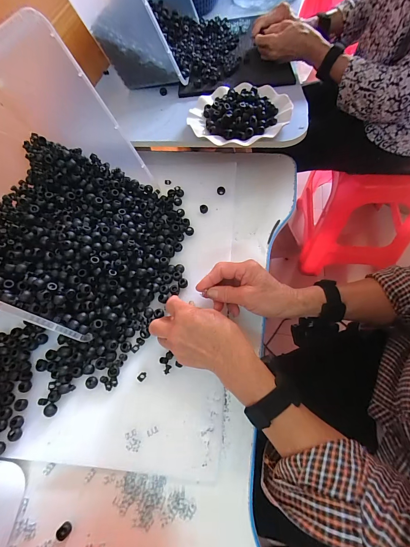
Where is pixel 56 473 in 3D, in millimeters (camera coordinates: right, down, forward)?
(-185, 249, 371)

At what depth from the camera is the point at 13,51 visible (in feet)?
1.13

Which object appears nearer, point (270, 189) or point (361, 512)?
point (361, 512)

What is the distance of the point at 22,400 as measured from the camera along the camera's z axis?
1.311 feet

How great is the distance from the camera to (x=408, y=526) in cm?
22.9

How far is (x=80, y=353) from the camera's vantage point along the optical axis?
0.41 meters

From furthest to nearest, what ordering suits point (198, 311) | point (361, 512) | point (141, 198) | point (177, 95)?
point (177, 95)
point (141, 198)
point (198, 311)
point (361, 512)

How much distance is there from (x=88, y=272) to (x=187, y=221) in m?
0.18

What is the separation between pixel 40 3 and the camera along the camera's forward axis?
1.716 feet

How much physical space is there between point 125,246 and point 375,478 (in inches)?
16.07

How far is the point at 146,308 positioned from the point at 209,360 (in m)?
0.15

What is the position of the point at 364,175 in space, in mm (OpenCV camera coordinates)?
(431, -267, 702)

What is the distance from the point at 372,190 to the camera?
0.72 meters

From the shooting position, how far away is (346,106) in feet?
1.81

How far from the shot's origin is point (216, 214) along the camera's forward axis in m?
0.50

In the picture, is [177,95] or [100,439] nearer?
[100,439]

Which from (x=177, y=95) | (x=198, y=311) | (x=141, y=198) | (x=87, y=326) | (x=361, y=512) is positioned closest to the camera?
(x=361, y=512)

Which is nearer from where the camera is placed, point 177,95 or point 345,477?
point 345,477

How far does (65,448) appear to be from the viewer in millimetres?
374

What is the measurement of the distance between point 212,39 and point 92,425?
2.754 feet

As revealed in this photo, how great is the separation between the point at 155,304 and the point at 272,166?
36.1 cm

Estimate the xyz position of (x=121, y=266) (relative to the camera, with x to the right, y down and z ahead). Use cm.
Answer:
(-12.7, -1.3, 42.8)

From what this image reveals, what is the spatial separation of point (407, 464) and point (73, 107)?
0.67 m
